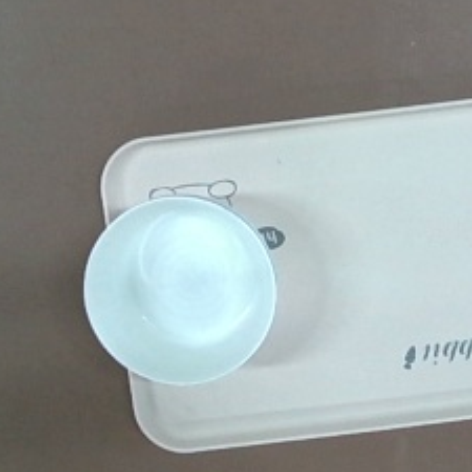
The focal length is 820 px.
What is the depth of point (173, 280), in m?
0.541
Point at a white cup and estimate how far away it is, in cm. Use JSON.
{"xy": [179, 280], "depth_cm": 54.1}
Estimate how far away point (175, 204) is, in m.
0.512
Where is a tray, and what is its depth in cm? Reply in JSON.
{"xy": [412, 223], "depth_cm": 55.5}
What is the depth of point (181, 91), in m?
0.545
